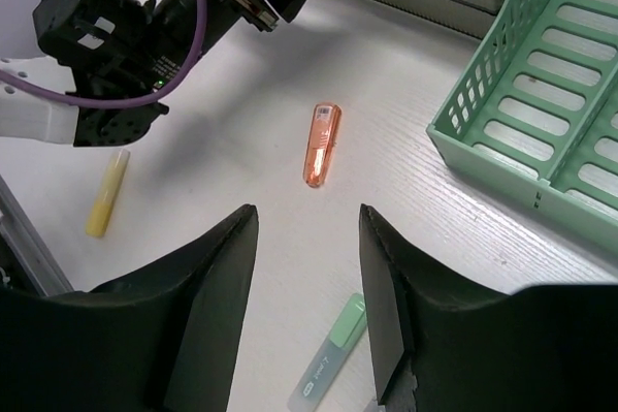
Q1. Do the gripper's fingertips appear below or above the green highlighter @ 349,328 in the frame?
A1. The gripper's fingertips appear above the green highlighter @ 349,328 in the frame.

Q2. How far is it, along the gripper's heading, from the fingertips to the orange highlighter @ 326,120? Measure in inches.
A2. 8 inches forward.

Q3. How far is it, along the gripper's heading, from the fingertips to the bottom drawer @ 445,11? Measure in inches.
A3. 10 inches forward.

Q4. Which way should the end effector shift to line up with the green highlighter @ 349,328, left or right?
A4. Hmm, right.

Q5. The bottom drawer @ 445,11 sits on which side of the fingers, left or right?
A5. Right for the bottom drawer @ 445,11.

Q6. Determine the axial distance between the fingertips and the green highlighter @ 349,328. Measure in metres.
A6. About 0.03 metres, forward only.

